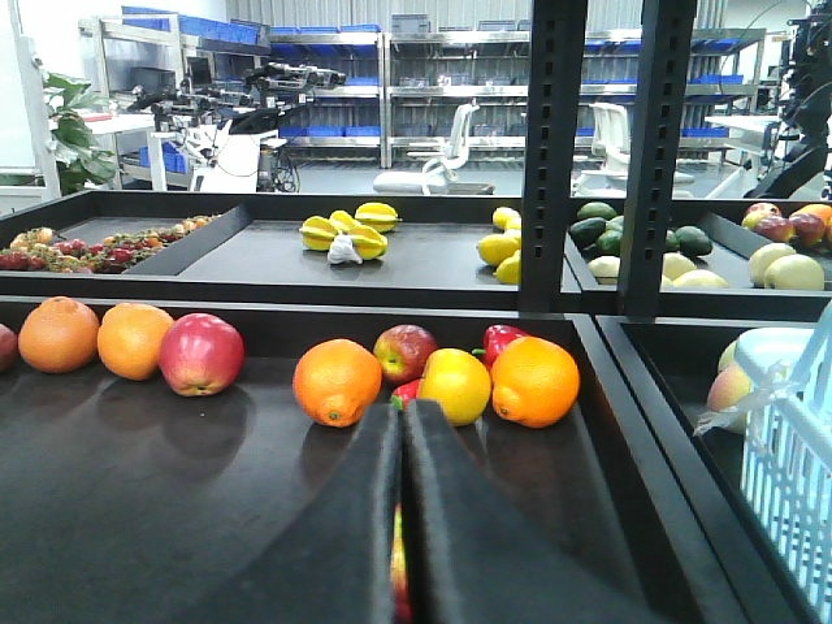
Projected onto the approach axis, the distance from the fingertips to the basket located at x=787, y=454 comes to 28.0 centimeters.
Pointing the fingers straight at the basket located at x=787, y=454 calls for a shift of 28.1 centimeters right and 21.1 centimeters down.
